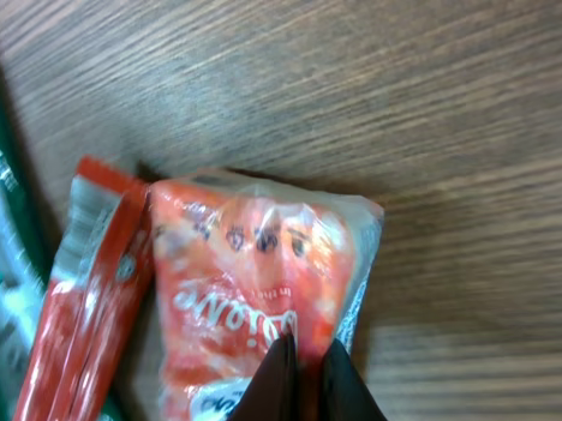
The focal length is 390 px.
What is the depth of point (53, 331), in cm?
12.6
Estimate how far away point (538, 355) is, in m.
0.093
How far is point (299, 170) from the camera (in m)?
0.106
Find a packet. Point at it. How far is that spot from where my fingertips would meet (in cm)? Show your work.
Where the fingertips would meet: at (307, 358), depth: about 9.5 cm
Packet: at (102, 264), depth: about 11.9 cm
Forward = object depth - fingertip depth = 11.9 - 9.5 = 2.4 cm
Right of the fingertips: about -6.3 cm
Down from the fingertips: about -2.0 cm
Total distance = sqrt(forward^2 + right^2 + down^2) = sqrt(2.4^2 + (-6.3)^2 + (-2.0)^2) = 7.0 cm
